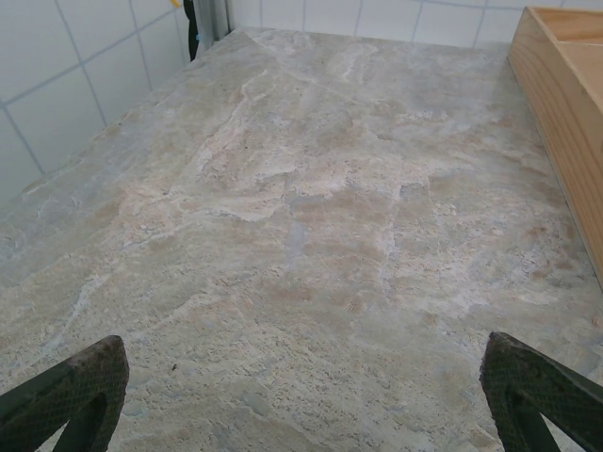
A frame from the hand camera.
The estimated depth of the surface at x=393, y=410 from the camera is 14 cm.
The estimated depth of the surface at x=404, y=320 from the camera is 17 cm.
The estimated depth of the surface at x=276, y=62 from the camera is 39 cm.
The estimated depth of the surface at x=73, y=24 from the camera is 31 cm.
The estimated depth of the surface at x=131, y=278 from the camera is 18 cm.
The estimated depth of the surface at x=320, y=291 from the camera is 18 cm.
